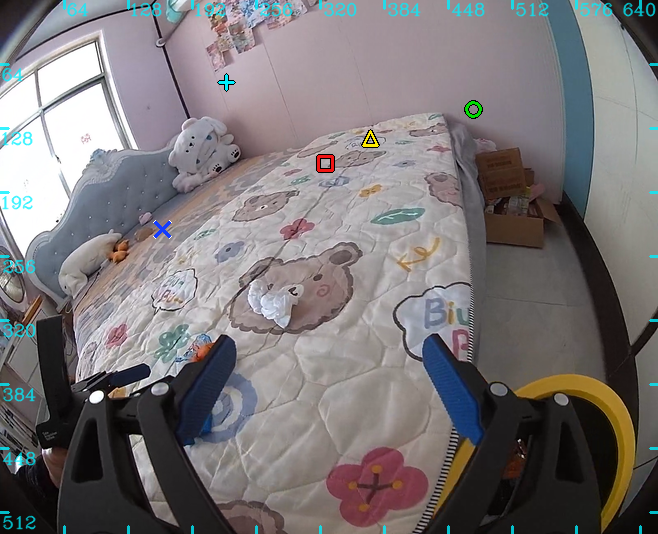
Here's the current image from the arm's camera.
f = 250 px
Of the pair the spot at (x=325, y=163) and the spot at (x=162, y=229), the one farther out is the spot at (x=162, y=229).
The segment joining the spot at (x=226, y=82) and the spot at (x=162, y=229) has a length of 1.37 metres.
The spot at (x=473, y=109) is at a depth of 1.04 metres.
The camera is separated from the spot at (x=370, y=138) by 1.15 metres.
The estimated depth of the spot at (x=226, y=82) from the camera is 1.54 metres.
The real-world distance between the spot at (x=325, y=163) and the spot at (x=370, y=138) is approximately 0.35 metres.
